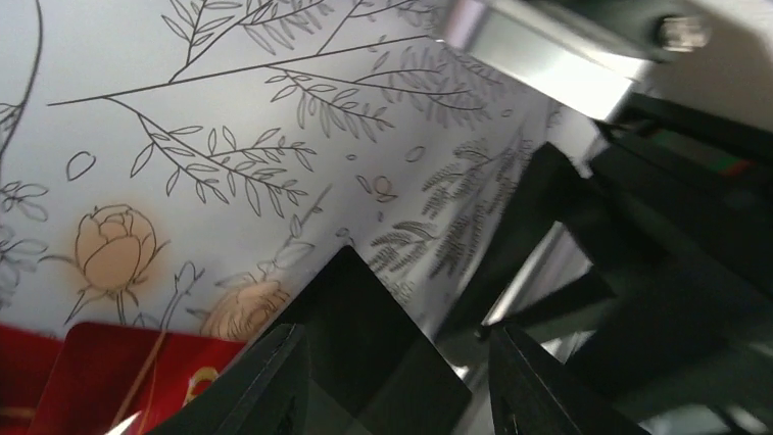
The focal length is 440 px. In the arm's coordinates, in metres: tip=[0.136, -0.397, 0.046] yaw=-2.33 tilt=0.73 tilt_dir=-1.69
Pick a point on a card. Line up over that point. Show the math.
Card: at (131, 373)
Going straight down, the gripper lands at: (320, 304)
Gap right in the image ≈ -0.048 m
Gap up in the image ≈ -0.008 m
Image right, in the arm's axes = (cos(yaw), sin(yaw)) = (cos(-2.33), sin(-2.33)) = (-0.688, -0.725)
Image up, in the arm's axes = (-sin(yaw), cos(yaw)) = (0.725, -0.688)
Move = gap right * image right + gap up * image up = -0.048 * (-0.688, -0.725) + (-0.008) * (0.725, -0.688) = (0.027, 0.040) m
New position = tip + move = (0.136, -0.397) + (0.027, 0.040) = (0.163, -0.357) m
Distance to move = sqrt(0.027^2 + 0.040^2) = 0.048 m
Lined up already (within 0.02 m)? 0.048 >= 0.02, so no
